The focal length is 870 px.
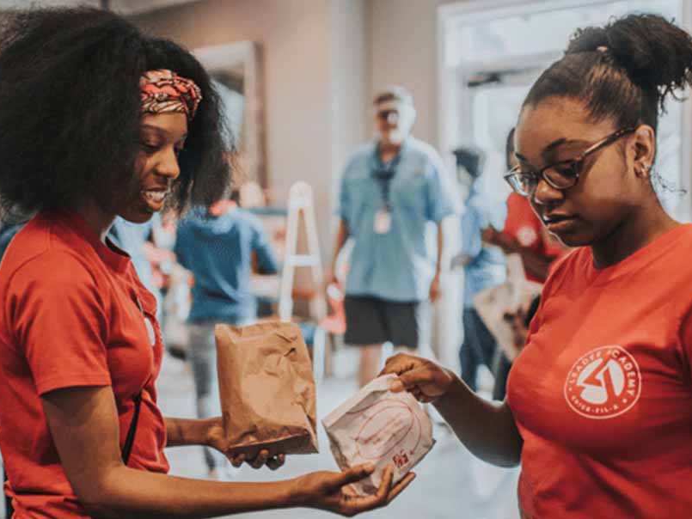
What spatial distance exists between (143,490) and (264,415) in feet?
0.76

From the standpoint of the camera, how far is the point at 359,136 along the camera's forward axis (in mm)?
7004

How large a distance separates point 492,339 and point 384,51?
307cm

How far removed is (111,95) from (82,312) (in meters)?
0.33

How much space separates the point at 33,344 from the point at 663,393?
2.78 feet

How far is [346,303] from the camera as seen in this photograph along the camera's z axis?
17.2 ft

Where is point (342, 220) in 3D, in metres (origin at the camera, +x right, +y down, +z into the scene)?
(-0.02, -0.25, 5.43)

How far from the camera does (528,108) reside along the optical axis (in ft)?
4.34

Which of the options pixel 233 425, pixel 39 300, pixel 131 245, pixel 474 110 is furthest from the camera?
pixel 474 110

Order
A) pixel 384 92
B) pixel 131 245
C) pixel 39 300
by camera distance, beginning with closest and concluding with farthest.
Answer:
pixel 39 300
pixel 131 245
pixel 384 92

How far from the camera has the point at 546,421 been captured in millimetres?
1294

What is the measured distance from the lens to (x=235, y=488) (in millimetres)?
1253

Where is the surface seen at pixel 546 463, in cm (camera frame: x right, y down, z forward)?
(30, 31, 131)

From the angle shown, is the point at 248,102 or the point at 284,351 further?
the point at 248,102

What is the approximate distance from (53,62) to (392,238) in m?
3.89

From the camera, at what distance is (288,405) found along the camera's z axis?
138cm

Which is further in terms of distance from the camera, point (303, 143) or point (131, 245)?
point (303, 143)

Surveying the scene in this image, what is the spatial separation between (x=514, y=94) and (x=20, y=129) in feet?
18.0

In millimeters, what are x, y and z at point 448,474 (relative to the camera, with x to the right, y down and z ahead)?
(504, 1061, 4271)

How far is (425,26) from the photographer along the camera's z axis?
658cm

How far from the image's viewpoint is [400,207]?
5.12 m

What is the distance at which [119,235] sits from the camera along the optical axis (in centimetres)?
296
